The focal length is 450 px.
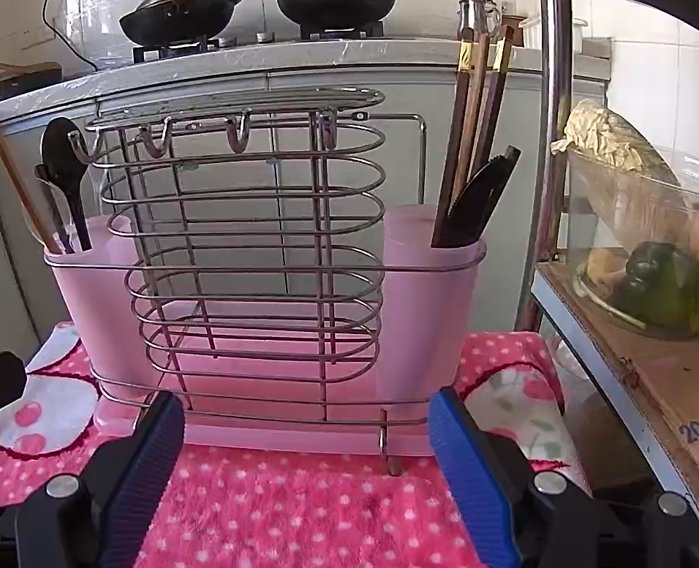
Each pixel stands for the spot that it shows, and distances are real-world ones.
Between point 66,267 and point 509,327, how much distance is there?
1.10 meters

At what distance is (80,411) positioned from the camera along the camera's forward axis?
0.34 metres

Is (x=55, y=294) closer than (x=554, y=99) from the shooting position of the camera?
No

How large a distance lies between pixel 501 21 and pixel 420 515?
1.15 meters

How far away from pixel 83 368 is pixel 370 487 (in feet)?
0.99

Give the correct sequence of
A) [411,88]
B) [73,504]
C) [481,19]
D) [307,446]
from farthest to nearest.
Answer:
[481,19] → [411,88] → [307,446] → [73,504]

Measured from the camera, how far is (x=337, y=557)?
0.23 meters

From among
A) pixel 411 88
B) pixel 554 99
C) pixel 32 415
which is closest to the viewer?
pixel 32 415

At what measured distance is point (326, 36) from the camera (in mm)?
1056

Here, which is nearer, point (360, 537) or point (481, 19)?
point (360, 537)

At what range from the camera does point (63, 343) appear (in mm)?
420

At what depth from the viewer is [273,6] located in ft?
4.04

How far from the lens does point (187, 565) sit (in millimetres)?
222

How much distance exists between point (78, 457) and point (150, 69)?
2.643 feet

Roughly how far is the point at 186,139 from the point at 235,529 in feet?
2.73

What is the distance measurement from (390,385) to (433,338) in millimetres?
45

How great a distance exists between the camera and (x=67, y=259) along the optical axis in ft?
0.77

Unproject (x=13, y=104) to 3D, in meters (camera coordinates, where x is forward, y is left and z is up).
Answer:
(0.792, 0.792, 0.434)

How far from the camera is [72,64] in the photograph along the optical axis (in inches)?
48.79

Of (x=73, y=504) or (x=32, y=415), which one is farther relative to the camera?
(x=32, y=415)

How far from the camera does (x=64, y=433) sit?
310 millimetres

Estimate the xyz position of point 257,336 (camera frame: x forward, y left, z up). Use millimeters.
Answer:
(366, 76, -44)

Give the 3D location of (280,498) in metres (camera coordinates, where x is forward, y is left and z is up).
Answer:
(0.275, 0.044, -0.144)
